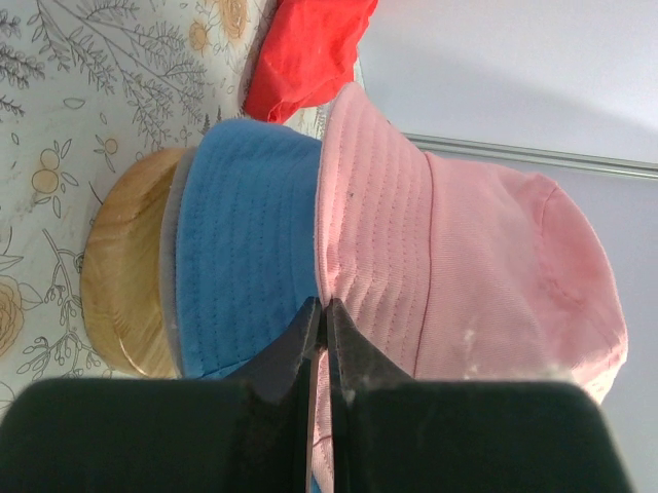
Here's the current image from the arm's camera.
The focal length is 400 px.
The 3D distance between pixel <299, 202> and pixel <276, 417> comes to 14.5 cm.
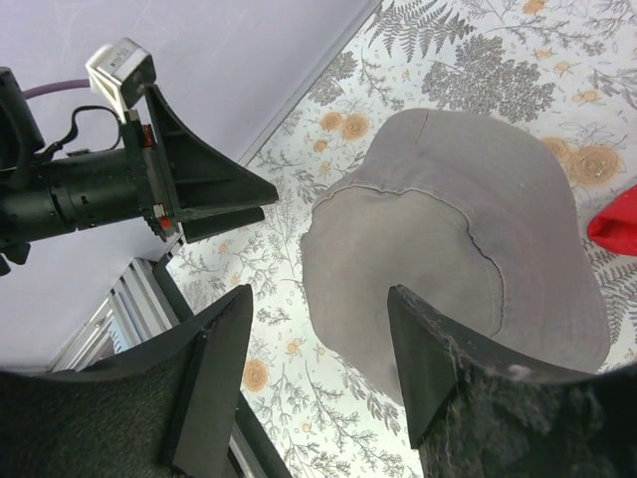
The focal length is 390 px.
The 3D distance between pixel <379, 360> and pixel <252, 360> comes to 33.5 cm.
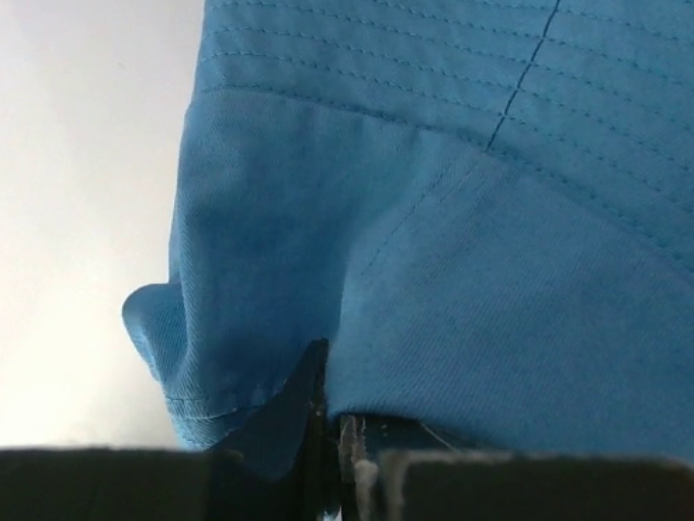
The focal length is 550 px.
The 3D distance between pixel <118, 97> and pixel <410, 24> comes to 50.1 cm.
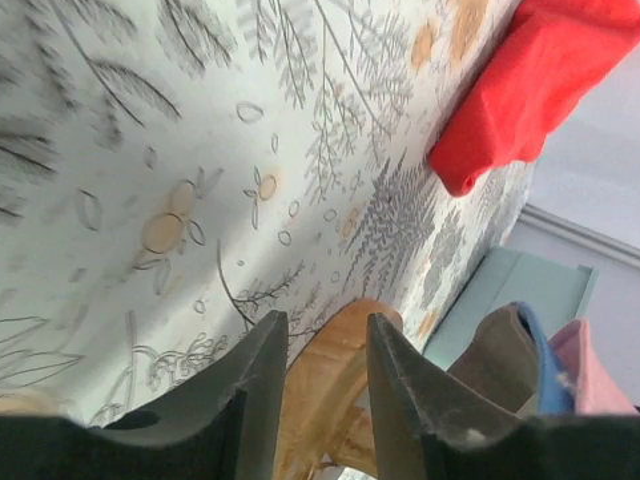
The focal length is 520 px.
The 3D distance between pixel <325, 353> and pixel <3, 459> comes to 22.1 cm.
